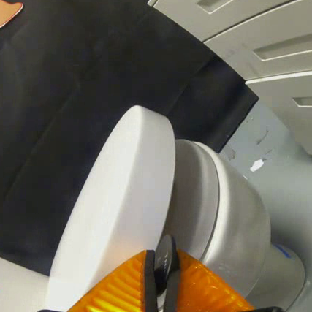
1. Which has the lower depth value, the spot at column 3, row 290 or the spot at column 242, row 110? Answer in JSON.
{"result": "spot at column 3, row 290"}
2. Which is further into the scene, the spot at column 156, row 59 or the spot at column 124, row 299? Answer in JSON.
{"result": "spot at column 156, row 59"}
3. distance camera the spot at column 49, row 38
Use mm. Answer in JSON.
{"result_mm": 768}
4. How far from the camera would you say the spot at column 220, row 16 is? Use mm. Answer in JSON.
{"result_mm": 275}
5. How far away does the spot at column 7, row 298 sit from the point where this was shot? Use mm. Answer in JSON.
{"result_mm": 319}
